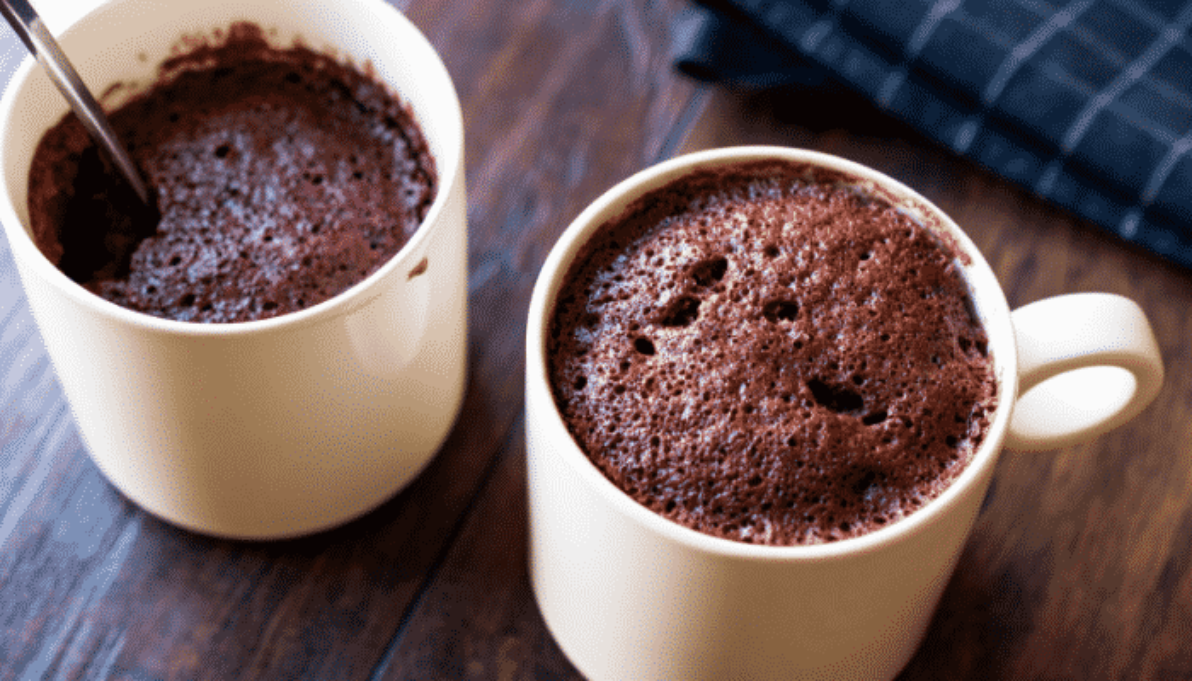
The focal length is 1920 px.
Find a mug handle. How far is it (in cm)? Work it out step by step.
Pixel: (1080, 368)
Endpoints: (1017, 450), (1133, 302)
Apparent span = √((1133 - 1017)² + (450 - 302)²) = 188 px
Real span ≈ 3.3 cm
Depth = focal length × real span / apparent span = 1920 × 3.3 / 188 = 33.7 cm
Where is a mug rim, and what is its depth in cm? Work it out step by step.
Pixel: (734, 547)
Endpoints: (527, 326), (1014, 390)
Apparent span = √((1014 - 527)² + (390 - 326)²) = 491 px
Real span ≈ 8.4 cm
Depth = focal length × real span / apparent span = 1920 × 8.4 / 491 = 32.8 cm
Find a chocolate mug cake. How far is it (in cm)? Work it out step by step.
Pixel: (772, 354)
Endpoints: (554, 314), (993, 402)
Apparent span = √((993 - 554)² + (402 - 314)²) = 448 px
Real span ≈ 7.7 cm
Depth = focal length × real span / apparent span = 1920 × 7.7 / 448 = 33.0 cm
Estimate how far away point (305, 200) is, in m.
0.37
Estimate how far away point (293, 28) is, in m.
0.39
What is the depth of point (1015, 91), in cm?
42.6
